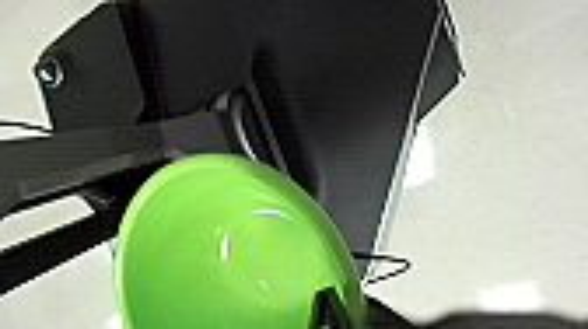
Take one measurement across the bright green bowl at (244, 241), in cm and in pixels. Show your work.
Actual size ≈ 10.8 cm
Edges: (120, 241), (341, 241)
Apparent size = 341 - 120 = 221 px
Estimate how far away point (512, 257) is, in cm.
65.3
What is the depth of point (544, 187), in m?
0.61
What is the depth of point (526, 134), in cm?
60.4
